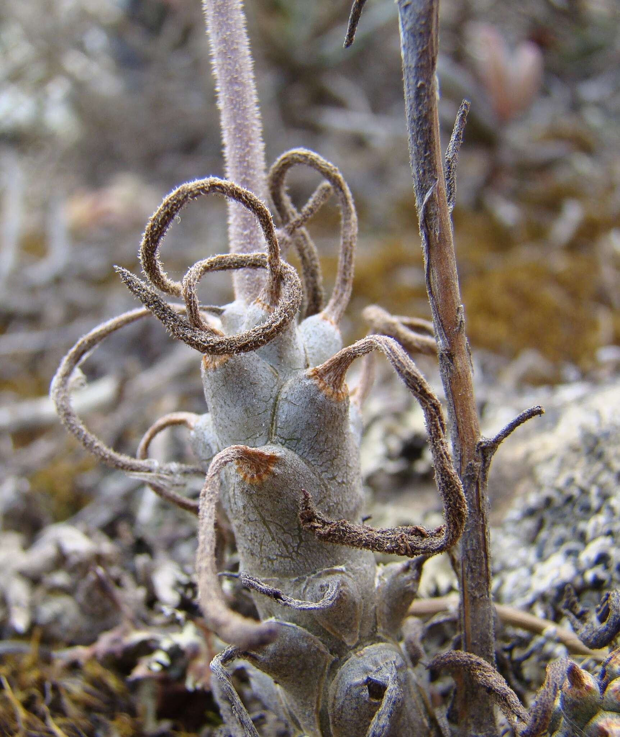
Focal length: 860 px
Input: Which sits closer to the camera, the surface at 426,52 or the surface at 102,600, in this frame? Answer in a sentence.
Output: In this photo, of the surface at 426,52 and the surface at 102,600, the one closer to the camera is the surface at 426,52.
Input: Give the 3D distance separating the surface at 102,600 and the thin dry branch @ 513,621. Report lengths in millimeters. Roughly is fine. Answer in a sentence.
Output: The distance from the surface at 102,600 to the thin dry branch @ 513,621 is 55 mm.
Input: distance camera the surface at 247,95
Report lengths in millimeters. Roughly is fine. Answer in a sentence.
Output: Measured from the camera, the surface at 247,95 is 89 mm away.
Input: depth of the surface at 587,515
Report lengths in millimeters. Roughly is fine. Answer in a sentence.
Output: The distance from the camera to the surface at 587,515 comes out to 108 mm.
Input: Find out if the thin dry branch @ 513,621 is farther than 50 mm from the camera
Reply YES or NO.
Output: YES
